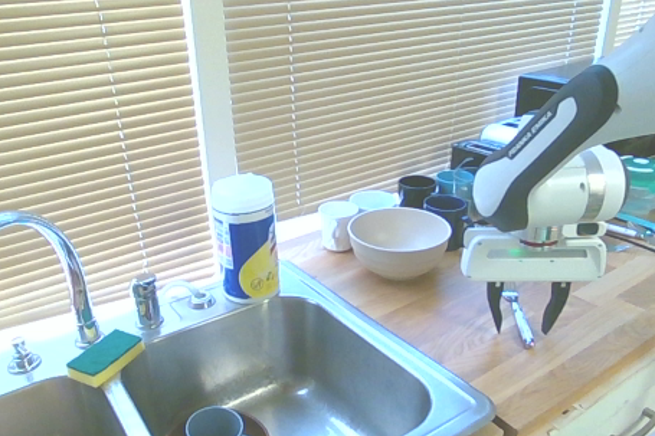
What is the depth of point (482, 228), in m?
0.837
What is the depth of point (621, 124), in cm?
52.9
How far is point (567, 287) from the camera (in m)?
0.850
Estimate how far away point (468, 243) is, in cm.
84.0
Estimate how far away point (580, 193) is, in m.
0.668
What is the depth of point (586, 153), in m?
0.686
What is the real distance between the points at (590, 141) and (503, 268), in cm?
32.2
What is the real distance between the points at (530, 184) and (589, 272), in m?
0.287
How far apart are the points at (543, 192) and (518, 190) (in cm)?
4.1
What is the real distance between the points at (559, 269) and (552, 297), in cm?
5.9
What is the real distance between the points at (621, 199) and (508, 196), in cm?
13.9
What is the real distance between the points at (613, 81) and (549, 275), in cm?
39.1
